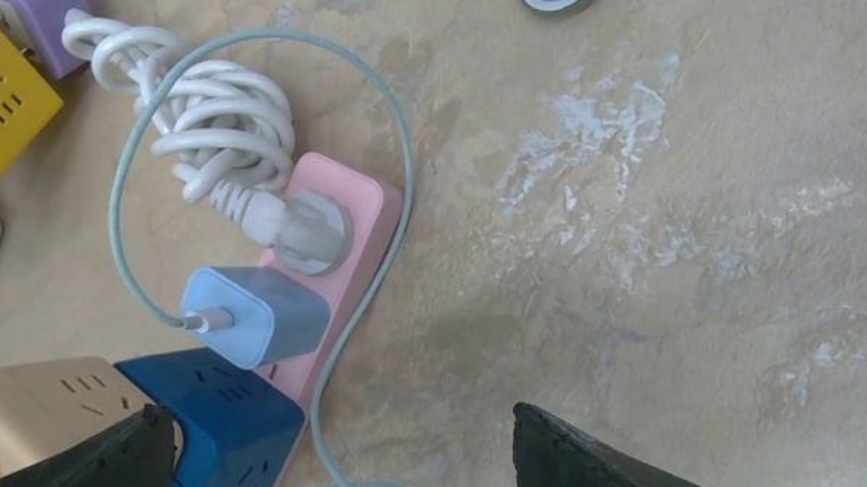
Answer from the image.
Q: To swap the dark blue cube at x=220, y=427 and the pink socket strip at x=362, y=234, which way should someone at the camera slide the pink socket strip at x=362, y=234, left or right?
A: left
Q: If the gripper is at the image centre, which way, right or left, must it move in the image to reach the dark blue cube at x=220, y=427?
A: left
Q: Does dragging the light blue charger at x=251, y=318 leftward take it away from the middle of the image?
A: yes
